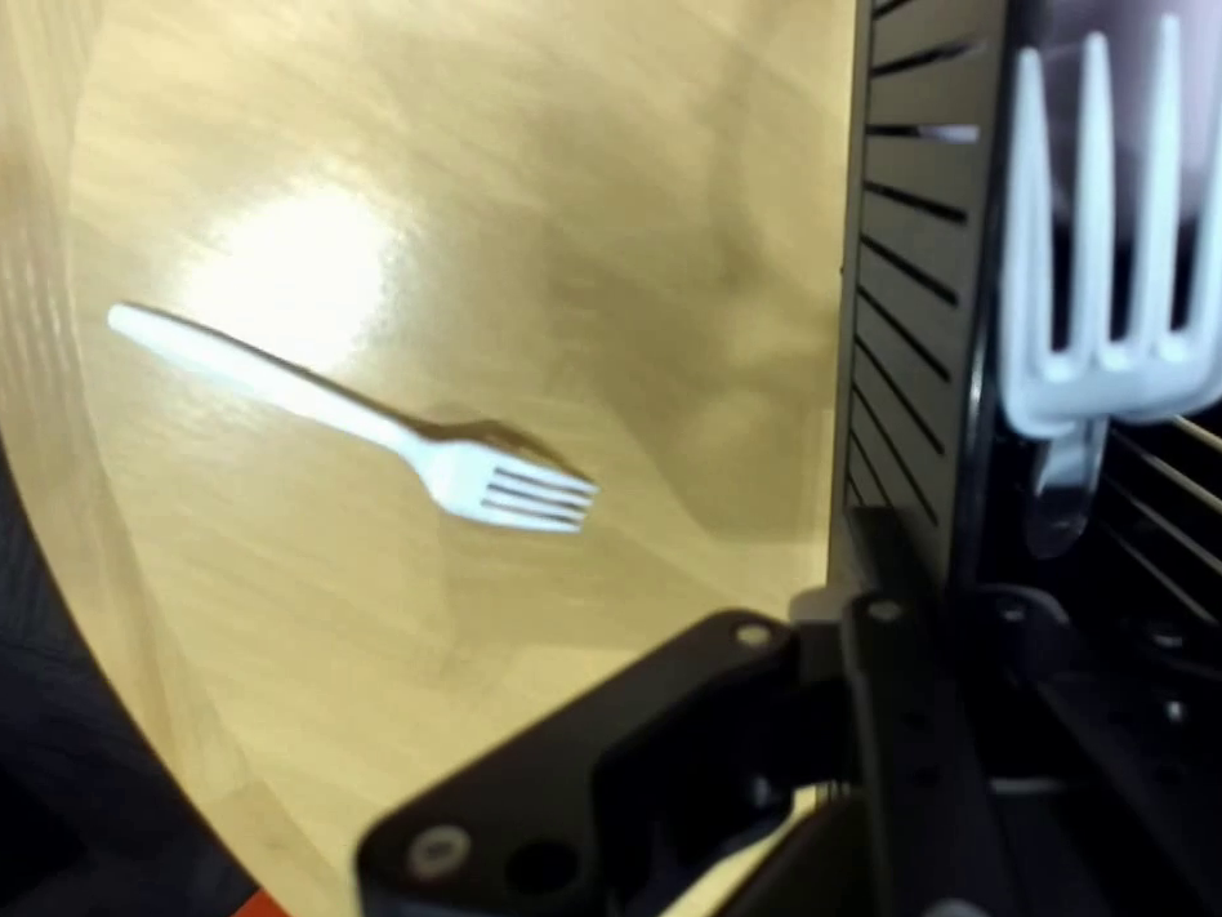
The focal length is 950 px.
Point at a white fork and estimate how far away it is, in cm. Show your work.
Pixel: (493, 488)
Opposite edges: (134, 341), (581, 522)
Size in the image = √((581 - 134)² + (522 - 341)²) = 482 px
Actual size ≈ 15.1 cm
Distance from the camera = focal length · actual size / size in the image = 950 · 15.1 / 482 = 29.8 cm
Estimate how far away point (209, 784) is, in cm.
36.1
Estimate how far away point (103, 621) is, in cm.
33.6
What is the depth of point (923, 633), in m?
0.122
